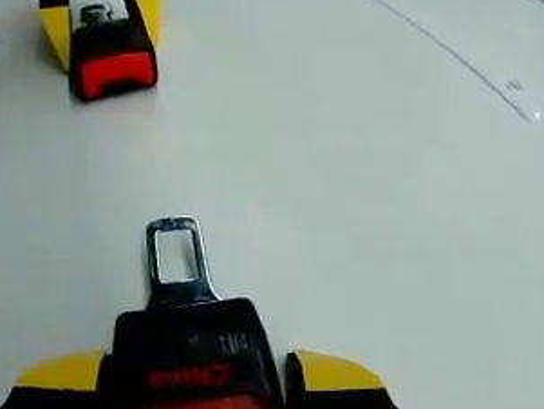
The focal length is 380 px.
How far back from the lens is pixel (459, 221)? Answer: roughly 18.8 centimetres
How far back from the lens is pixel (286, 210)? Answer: roughly 17.8 centimetres
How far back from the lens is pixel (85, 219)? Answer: roughly 15.8 centimetres
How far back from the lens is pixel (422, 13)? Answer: roughly 39.2 centimetres
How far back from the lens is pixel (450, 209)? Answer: roughly 19.3 centimetres
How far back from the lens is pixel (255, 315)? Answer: roughly 12.0 centimetres
